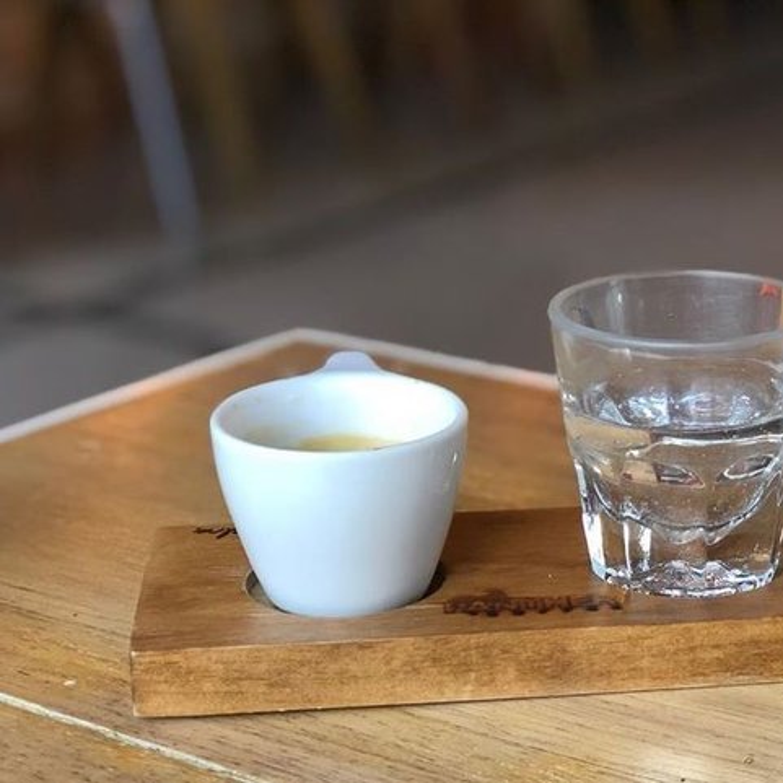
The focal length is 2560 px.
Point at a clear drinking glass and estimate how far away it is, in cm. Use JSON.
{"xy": [686, 422], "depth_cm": 68.1}
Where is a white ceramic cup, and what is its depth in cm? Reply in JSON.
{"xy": [342, 494], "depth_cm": 65.4}
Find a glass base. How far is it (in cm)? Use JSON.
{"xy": [687, 554], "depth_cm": 69.5}
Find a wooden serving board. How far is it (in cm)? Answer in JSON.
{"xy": [668, 645], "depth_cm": 66.3}
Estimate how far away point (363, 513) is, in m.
0.658
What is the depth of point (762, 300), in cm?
71.2
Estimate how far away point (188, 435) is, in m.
0.859
